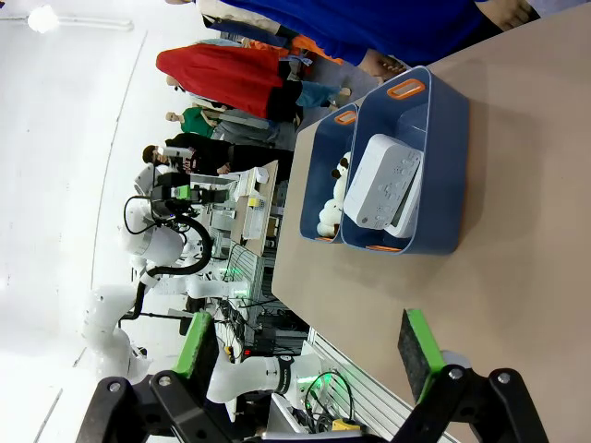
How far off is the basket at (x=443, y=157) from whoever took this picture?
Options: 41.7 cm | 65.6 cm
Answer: 41.7 cm
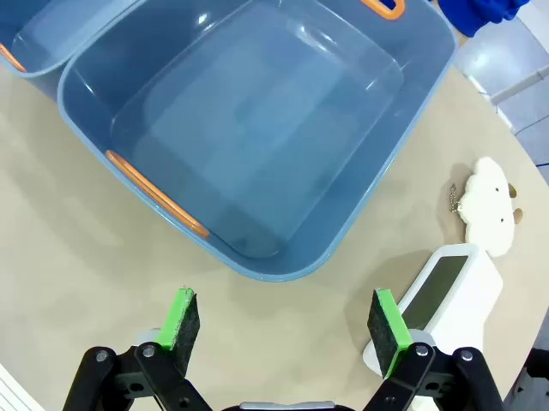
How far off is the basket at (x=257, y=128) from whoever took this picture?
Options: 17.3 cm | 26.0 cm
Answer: 26.0 cm
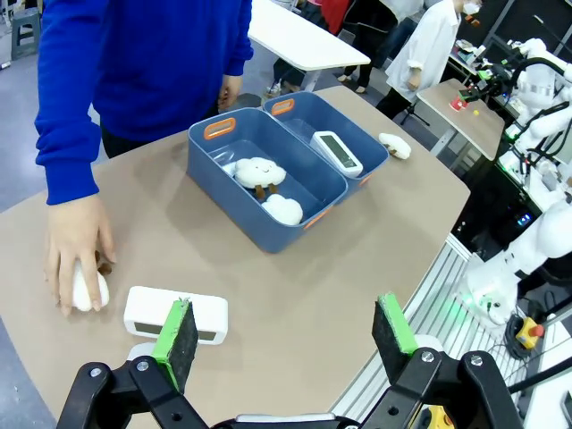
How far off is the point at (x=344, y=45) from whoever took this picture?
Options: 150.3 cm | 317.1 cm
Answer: 150.3 cm
